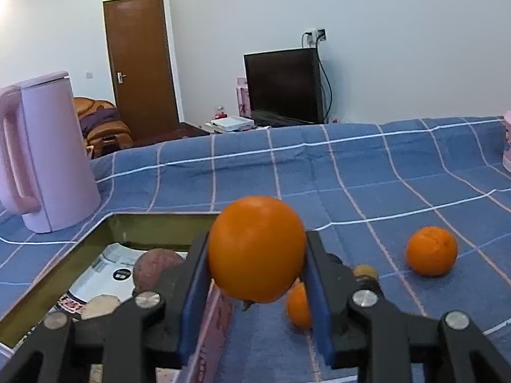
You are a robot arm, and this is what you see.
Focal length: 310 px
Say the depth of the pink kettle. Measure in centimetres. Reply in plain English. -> 35.5 centimeters or so.
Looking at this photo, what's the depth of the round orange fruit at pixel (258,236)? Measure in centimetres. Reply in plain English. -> Roughly 9.9 centimeters from the viewpoint.
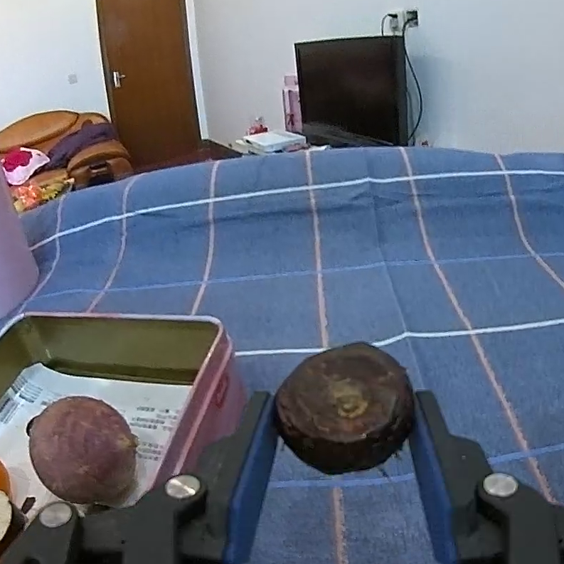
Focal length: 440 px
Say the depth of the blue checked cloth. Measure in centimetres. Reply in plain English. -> 31.7 centimeters or so.
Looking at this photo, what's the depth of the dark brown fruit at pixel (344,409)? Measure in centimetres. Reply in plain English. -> Roughly 10.5 centimeters from the viewpoint.
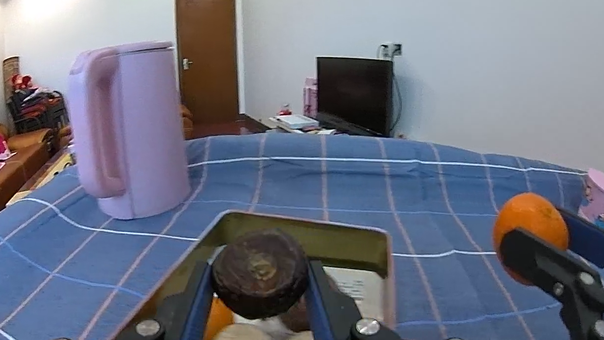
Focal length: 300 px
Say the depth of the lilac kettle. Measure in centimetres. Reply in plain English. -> 29.9 centimeters or so.
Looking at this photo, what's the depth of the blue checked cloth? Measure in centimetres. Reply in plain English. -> Roughly 25.6 centimeters from the viewpoint.
